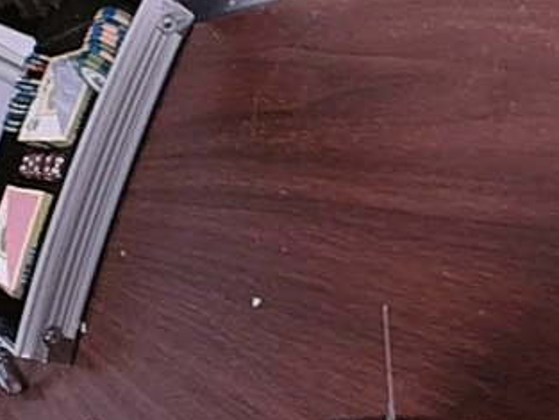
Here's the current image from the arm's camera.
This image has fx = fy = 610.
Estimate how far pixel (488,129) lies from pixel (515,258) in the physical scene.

approx. 42 mm

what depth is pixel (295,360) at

approx. 190 mm

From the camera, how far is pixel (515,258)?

approx. 148 mm

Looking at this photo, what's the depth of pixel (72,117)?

approx. 352 mm

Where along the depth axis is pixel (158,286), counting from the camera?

approx. 264 mm

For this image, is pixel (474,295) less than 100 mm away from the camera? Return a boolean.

false

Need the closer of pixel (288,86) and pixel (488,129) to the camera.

pixel (488,129)

